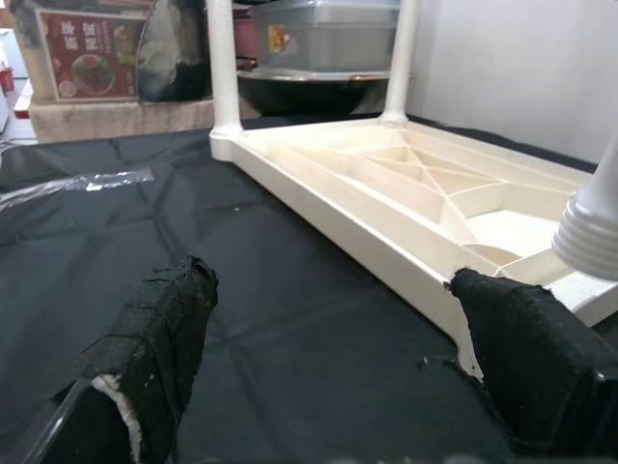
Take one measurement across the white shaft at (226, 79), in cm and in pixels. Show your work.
Physical span ≈ 3.5 cm
Opposite edges: (212, 80), (236, 79)
Apparent span = √((236 − 212)² + (80 − 79)²) = 24 px
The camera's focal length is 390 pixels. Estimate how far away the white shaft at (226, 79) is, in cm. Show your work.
Distance = focal length × physical span / apparent span = 390 × 3.5 / 24 = 56.9 cm
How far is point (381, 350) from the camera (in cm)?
25.6
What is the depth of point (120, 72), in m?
0.948
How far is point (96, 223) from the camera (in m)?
0.396
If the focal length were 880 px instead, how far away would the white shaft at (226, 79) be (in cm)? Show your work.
Distance = focal length × physical span / apparent span = 880 × 3.5 / 24 = 128.3 cm
